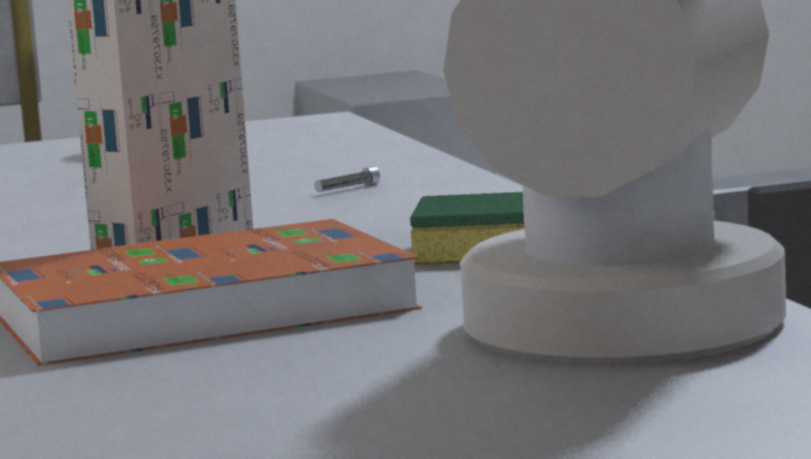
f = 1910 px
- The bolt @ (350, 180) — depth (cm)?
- 122.9 cm
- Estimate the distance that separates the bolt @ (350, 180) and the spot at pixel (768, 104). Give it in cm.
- 408.0 cm
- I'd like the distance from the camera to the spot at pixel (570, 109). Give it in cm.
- 76.1 cm
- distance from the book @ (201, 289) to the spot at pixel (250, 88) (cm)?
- 394.2 cm
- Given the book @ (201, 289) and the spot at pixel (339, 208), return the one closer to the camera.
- the book @ (201, 289)
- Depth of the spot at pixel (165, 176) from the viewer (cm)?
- 98.0 cm
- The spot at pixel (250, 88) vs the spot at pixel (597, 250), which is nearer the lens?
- the spot at pixel (597, 250)
